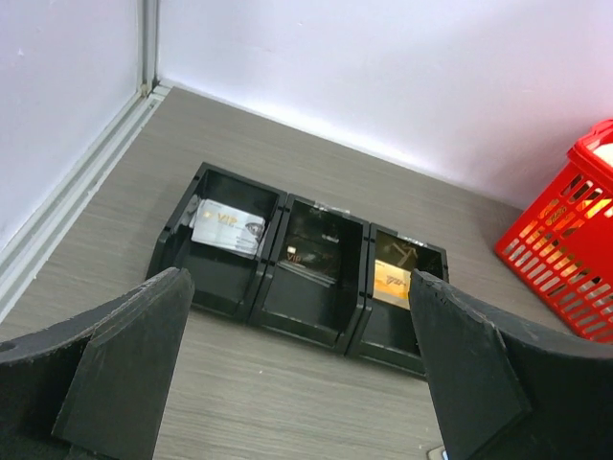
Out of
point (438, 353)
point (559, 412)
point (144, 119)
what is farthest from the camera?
point (144, 119)

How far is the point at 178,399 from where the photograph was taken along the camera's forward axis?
38.1 cm

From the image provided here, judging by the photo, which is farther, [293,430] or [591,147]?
[591,147]

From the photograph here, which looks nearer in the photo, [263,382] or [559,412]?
[559,412]

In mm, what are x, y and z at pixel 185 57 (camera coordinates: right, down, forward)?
(-227, -326, 694)

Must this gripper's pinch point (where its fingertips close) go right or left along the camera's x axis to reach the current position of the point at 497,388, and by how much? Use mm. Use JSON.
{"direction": "right", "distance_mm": 45}

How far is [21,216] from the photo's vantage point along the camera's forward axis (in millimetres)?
448

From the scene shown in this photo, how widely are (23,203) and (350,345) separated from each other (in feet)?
1.388

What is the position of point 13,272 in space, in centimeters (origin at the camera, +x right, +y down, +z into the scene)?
(-32.0, 4.4, 40.6)

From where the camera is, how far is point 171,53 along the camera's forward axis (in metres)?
0.692

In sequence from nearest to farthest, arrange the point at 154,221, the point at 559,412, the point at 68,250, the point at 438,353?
the point at 559,412 → the point at 438,353 → the point at 68,250 → the point at 154,221

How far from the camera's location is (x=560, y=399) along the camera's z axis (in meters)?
0.062

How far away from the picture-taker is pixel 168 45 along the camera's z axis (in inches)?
26.86

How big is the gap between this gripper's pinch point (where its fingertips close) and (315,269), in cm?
37.9

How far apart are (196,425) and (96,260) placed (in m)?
0.224

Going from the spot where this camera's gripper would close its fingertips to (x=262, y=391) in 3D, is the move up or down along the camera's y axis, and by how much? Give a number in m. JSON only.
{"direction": "down", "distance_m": 0.157}

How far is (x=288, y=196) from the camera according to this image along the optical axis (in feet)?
1.639

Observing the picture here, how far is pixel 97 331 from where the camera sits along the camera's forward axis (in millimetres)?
85

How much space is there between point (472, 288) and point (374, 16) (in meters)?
0.474

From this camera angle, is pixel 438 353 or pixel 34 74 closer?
pixel 438 353

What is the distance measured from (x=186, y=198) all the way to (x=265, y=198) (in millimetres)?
111

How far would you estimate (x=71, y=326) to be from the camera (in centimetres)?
8.8

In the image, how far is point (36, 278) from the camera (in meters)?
0.409

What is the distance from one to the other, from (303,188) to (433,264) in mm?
246

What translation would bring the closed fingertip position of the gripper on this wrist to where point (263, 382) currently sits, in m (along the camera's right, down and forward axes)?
(-0.045, 0.150, 0.268)

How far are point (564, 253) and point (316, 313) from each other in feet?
1.360

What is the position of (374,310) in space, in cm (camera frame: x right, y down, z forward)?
(9.3, 10.9, 52.1)
